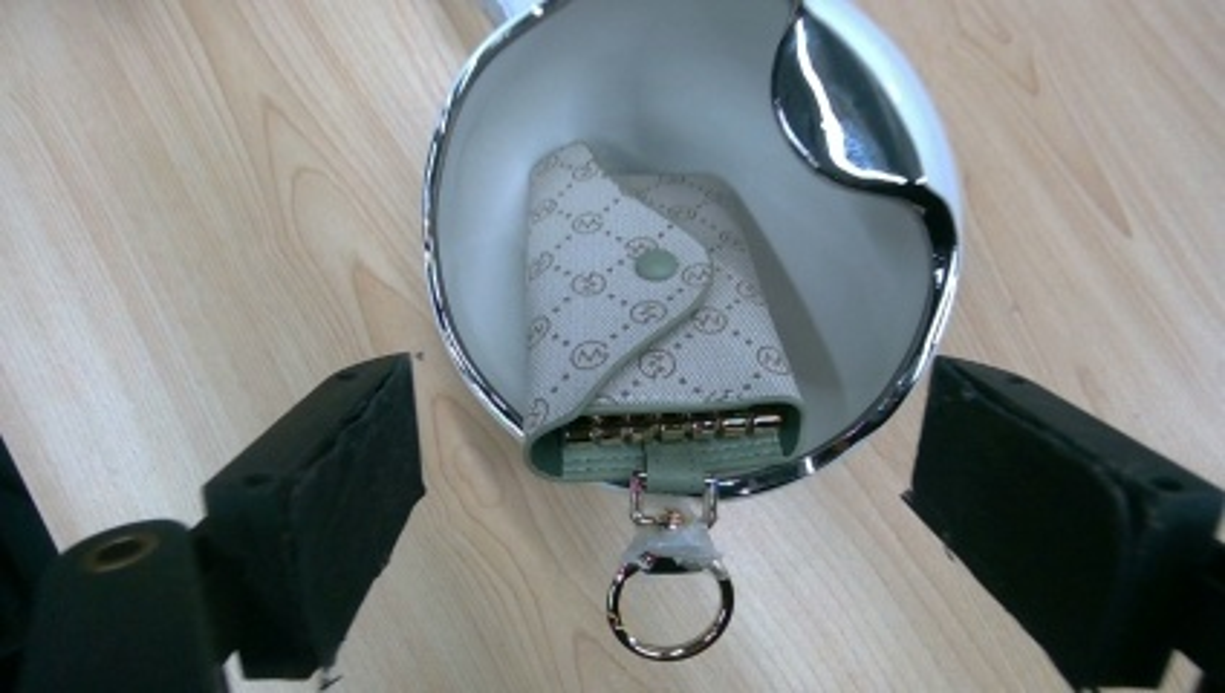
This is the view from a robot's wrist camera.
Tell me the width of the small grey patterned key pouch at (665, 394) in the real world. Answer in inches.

2.3

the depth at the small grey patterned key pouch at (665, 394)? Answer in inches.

5.4

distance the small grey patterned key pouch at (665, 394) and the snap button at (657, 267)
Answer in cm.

3.6

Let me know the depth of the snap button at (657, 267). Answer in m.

0.156

